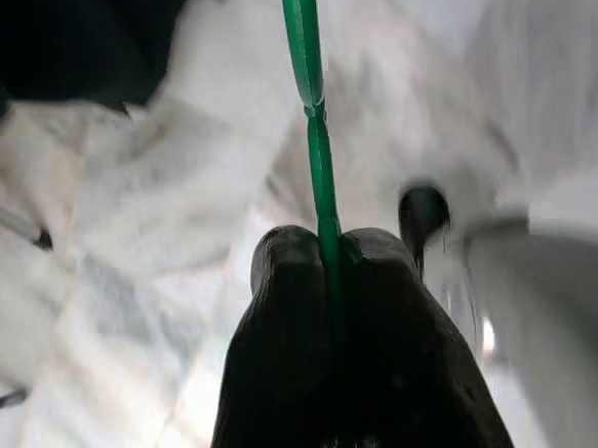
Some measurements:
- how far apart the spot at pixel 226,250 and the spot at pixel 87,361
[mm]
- 374 mm
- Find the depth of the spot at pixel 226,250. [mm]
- 638 mm
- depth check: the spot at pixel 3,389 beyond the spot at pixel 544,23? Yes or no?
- Yes
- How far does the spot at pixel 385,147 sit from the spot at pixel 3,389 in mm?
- 878 mm
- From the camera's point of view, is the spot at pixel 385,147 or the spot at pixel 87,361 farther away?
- The spot at pixel 87,361
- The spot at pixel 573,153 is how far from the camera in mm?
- 510 mm
